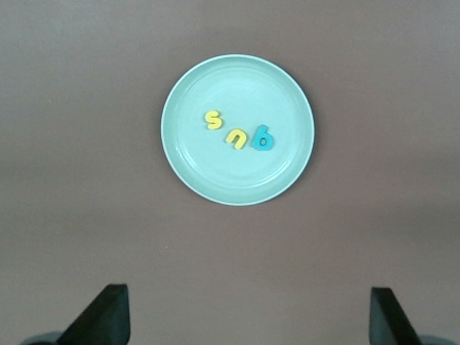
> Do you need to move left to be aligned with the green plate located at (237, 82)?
yes
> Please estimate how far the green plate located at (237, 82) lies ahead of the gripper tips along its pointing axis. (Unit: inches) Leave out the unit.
15.4
